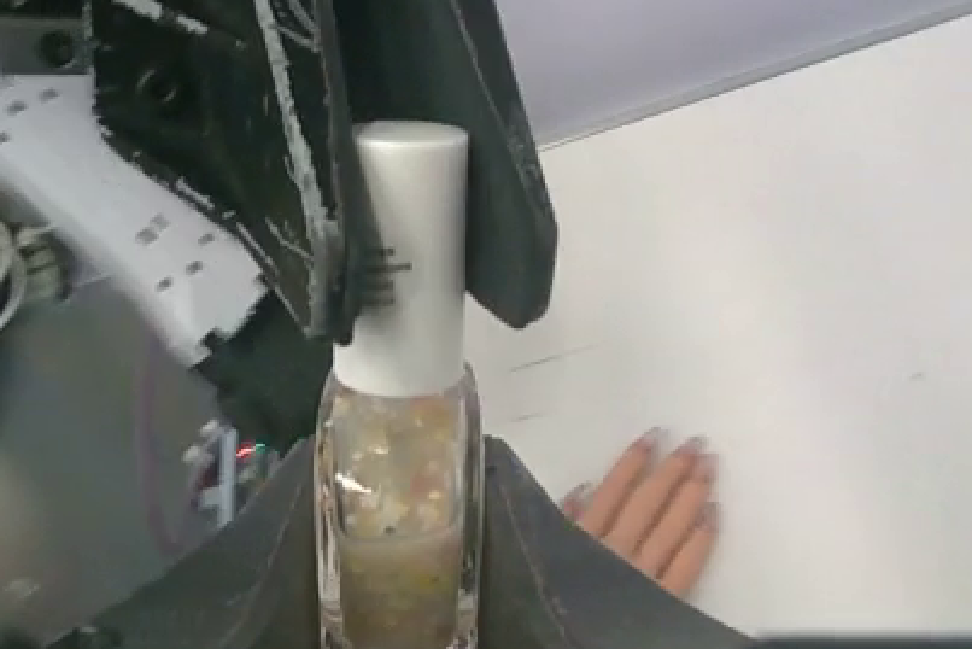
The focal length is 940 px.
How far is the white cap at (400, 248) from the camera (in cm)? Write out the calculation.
True size ~ 3.2 cm
Opposite edges: (396, 397), (405, 122)
Apparent size = sqrt((405 - 396)**2 + (397 - 122)**2) = 275 px
Distance = focal length * true size / apparent size = 940 * 3.2 / 275 = 10.9 cm
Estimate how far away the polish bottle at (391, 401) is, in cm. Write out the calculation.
True size ~ 2.0 cm
Opposite edges: (321, 401), (476, 401)
Apparent size = 476 - 321 = 155 px
Distance = focal length * true size / apparent size = 940 * 2.0 / 155 = 12.1 cm
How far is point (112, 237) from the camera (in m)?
0.48
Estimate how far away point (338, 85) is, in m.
0.10
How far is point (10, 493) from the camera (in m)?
0.70
